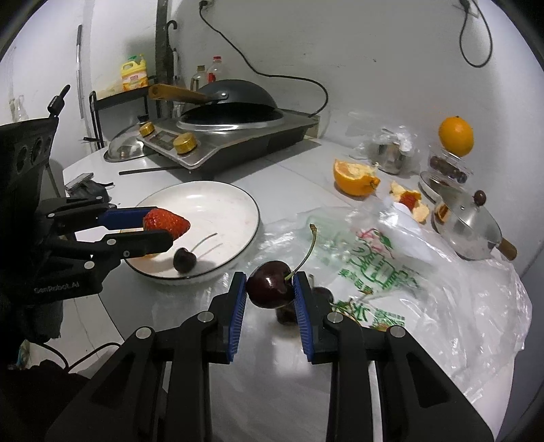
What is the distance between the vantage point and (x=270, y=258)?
0.239 m

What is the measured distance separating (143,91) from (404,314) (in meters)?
1.262

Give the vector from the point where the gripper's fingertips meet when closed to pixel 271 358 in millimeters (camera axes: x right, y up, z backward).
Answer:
(1, -83, -28)

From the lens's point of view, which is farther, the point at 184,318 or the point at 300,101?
the point at 300,101

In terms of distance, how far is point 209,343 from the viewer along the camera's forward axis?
6.7 cm

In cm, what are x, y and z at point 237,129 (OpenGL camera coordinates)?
(-6.3, 18.6, -39.1)

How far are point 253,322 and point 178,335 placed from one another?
130 mm

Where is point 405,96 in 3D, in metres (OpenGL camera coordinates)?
(0.380, 0.350, -0.413)

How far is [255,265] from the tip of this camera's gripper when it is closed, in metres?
0.101

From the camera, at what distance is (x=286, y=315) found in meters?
0.174

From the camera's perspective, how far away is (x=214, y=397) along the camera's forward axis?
0.123 m

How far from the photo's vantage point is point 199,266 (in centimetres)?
22.1

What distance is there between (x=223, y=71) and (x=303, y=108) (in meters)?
0.364

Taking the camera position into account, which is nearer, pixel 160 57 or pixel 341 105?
pixel 341 105

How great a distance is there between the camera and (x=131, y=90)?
28.41 inches

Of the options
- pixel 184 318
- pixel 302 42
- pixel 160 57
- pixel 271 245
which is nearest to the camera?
pixel 184 318

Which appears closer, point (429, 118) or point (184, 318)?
point (184, 318)

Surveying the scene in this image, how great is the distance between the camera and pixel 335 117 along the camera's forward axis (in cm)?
58.1

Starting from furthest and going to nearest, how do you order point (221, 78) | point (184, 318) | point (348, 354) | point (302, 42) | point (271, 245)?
point (221, 78), point (302, 42), point (271, 245), point (184, 318), point (348, 354)

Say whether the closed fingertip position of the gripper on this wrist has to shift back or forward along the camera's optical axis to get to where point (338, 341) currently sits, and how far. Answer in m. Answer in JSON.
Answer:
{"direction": "back", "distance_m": 0.064}

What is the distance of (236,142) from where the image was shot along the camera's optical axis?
13.45 inches

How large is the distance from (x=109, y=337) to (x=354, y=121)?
727 millimetres

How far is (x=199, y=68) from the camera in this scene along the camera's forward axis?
682 mm

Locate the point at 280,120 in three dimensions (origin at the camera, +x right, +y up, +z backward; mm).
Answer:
(27, 231, -439)

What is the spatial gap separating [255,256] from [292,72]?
25.31 inches

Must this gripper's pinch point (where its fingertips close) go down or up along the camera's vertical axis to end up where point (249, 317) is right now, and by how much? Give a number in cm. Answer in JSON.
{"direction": "down", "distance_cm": 5.5}

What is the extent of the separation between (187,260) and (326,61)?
2.164 feet
